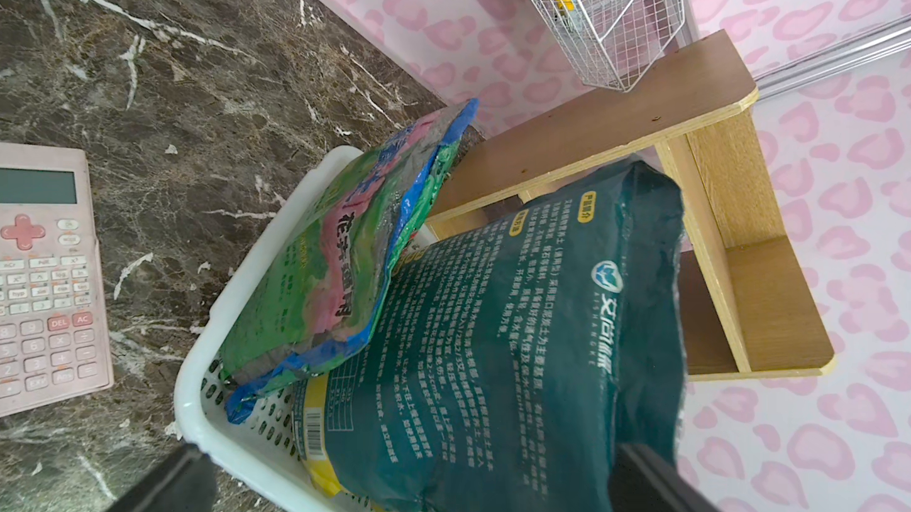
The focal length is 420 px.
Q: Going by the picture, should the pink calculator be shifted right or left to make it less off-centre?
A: right
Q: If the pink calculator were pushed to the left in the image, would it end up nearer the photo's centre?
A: no
